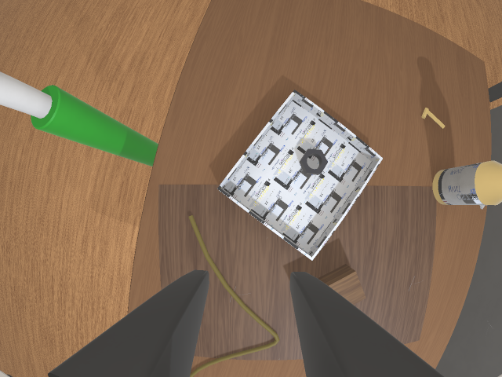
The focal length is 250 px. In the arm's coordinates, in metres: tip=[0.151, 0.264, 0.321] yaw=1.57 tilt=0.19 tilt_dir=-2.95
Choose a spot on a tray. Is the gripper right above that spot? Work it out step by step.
Tray: pixel (286, 182)
Where the gripper would land: (256, 225)
Offset right in the picture: about 0.040 m
Offset up in the picture: about 0.059 m
Picture right, in the arm's axes = (cos(yaw), sin(yaw)) = (cos(1.57), sin(1.57)) = (0.001, 1.000)
Picture up, in the arm's axes = (-sin(yaw), cos(yaw)) = (-1.000, 0.001)
Move = offset right * picture right + offset up * picture up = 0.040 * (0.001, 1.000) + 0.059 * (-1.000, 0.001) = (-0.059, 0.040) m
New position = tip + move = (0.151, 0.264) + (-0.059, 0.040) = (0.092, 0.304) m
Distance to move = sqrt((-0.059)^2 + 0.040^2) = 0.071 m
Lined up (within 0.02 m)? 0.071 >= 0.02, so no
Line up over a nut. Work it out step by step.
Nut: pixel (320, 159)
Where the gripper would land: (256, 225)
Offset right in the picture: about 0.084 m
Offset up in the picture: about 0.091 m
Picture right, in the arm's axes = (cos(yaw), sin(yaw)) = (cos(1.57), sin(1.57)) = (0.001, 1.000)
Picture up, in the arm's axes = (-sin(yaw), cos(yaw)) = (-1.000, 0.001)
Move = offset right * picture right + offset up * picture up = 0.084 * (0.001, 1.000) + 0.091 * (-1.000, 0.001) = (-0.091, 0.084) m
New position = tip + move = (0.151, 0.264) + (-0.091, 0.084) = (0.060, 0.348) m
Distance to move = sqrt((-0.091)^2 + 0.084^2) = 0.124 m
Lined up to begin with (within 0.02 m)? 0.124 >= 0.02, so no
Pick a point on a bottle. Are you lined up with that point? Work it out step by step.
Bottle: pixel (470, 184)
Where the gripper would land: (256, 225)
Offset right in the picture: about 0.285 m
Offset up in the picture: about 0.056 m
Picture right, in the arm's axes = (cos(yaw), sin(yaw)) = (cos(1.57), sin(1.57)) = (0.001, 1.000)
Picture up, in the arm's axes = (-sin(yaw), cos(yaw)) = (-1.000, 0.001)
Move = offset right * picture right + offset up * picture up = 0.285 * (0.001, 1.000) + 0.056 * (-1.000, 0.001) = (-0.056, 0.285) m
New position = tip + move = (0.151, 0.264) + (-0.056, 0.285) = (0.095, 0.549) m
Distance to move = sqrt((-0.056)^2 + 0.285^2) = 0.290 m
Lined up (within 0.02 m)? 0.290 >= 0.02, so no
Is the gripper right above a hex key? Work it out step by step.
Hex key: pixel (432, 117)
Where the gripper would land: (256, 225)
Offset right in the picture: about 0.294 m
Offset up in the picture: about 0.175 m
Picture right, in the arm's axes = (cos(yaw), sin(yaw)) = (cos(1.57), sin(1.57)) = (0.001, 1.000)
Picture up, in the arm's axes = (-sin(yaw), cos(yaw)) = (-1.000, 0.001)
Move = offset right * picture right + offset up * picture up = 0.294 * (0.001, 1.000) + 0.175 * (-1.000, 0.001) = (-0.175, 0.294) m
New position = tip + move = (0.151, 0.264) + (-0.175, 0.294) = (-0.024, 0.558) m
Distance to move = sqrt((-0.175)^2 + 0.294^2) = 0.342 m
Lined up (within 0.02 m)? 0.342 >= 0.02, so no
